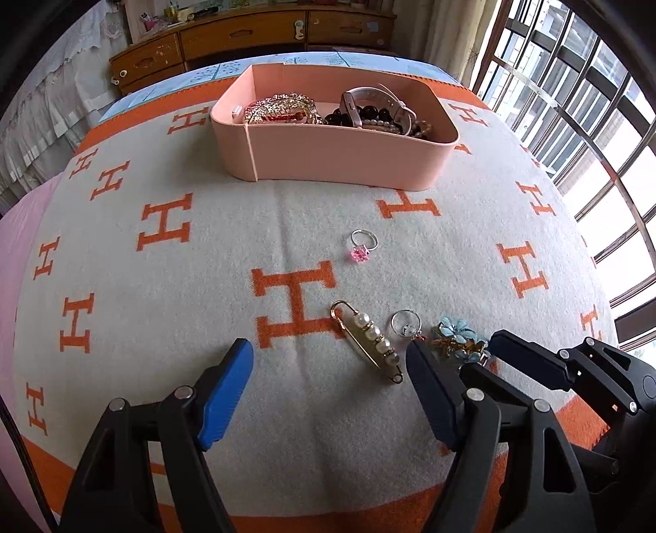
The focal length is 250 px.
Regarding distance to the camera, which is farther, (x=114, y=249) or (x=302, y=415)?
(x=114, y=249)

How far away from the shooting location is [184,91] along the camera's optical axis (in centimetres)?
24.2

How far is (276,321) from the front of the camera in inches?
5.03

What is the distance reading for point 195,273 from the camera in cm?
13.6

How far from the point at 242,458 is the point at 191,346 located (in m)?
0.065

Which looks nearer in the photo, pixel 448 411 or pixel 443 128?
pixel 448 411

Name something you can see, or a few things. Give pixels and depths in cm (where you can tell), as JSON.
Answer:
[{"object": "orange-and-white H-pattern blanket", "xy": [185, 287], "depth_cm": 13.2}, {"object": "pearl pin", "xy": [369, 340], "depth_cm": 12.5}, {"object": "pink-stone ring", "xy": [361, 246]}, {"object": "pink tray", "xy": [353, 156], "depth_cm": 14.6}, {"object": "blue flower clip", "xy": [457, 338], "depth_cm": 11.4}, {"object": "red-stone ring", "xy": [406, 324]}]

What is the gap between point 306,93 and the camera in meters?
0.207

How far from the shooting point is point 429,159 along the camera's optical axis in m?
0.141

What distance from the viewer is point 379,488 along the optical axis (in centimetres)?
9.4

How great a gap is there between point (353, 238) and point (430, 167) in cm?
7.5

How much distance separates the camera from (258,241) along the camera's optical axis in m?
0.146

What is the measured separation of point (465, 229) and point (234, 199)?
165mm

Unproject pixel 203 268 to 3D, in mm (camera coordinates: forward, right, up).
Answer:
(137, -73, 6)

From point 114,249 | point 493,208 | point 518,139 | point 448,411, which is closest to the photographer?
point 448,411

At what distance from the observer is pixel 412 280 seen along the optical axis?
0.464 ft

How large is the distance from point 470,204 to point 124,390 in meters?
0.277

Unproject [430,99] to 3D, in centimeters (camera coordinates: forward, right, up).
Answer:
(17.2, 9.5, 16.2)
